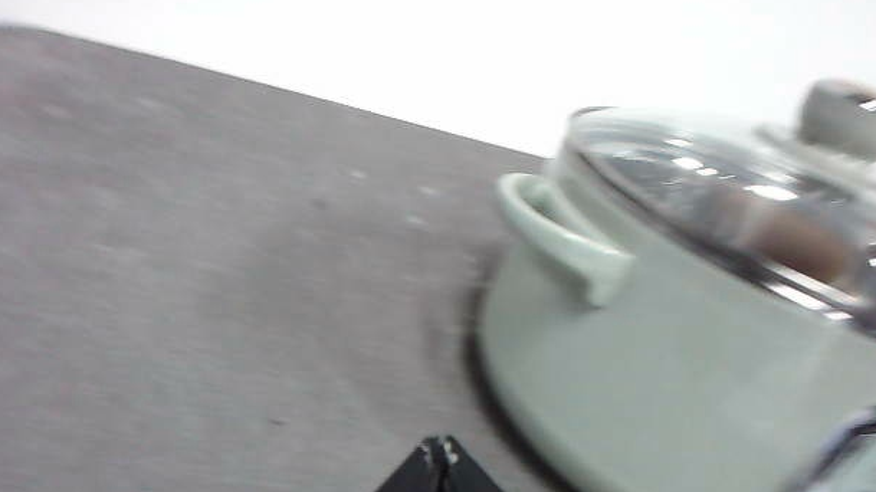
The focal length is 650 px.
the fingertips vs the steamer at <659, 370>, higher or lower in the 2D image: Lower.
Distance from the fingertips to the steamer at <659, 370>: 147 mm.
